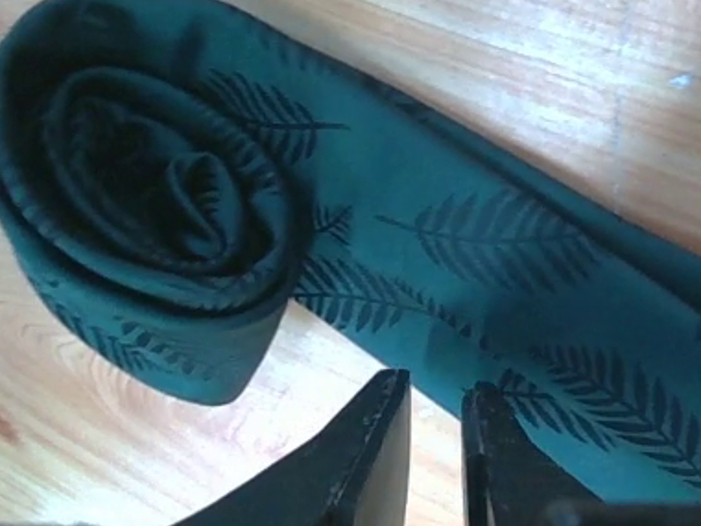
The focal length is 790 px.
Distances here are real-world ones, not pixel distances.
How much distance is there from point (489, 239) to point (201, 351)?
0.186 feet

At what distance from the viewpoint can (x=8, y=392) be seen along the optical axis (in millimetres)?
267

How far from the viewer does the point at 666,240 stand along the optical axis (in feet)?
0.398

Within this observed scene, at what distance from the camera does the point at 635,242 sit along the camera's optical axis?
12.2cm

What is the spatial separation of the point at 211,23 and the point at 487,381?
3.04 inches

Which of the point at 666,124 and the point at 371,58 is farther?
the point at 371,58

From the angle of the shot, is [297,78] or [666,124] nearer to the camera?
[666,124]

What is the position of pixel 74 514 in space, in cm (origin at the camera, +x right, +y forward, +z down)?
(-9.4, 28.6, 8.7)

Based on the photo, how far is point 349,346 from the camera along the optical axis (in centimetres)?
17.4

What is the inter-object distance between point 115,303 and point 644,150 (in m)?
0.091

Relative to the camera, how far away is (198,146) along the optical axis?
0.486ft

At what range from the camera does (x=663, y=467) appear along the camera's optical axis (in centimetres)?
12.6

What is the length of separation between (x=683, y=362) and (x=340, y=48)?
0.078 meters

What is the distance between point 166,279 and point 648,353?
81 millimetres

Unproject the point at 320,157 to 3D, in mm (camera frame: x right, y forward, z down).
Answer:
(-5, 142, -18)

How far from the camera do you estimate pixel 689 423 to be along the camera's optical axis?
4.73 inches

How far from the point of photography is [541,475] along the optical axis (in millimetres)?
90

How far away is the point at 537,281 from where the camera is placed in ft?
0.421

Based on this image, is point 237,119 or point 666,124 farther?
point 237,119

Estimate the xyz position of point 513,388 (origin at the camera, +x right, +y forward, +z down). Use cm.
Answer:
(2.9, 13.9, 2.3)

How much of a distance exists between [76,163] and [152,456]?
12.1cm
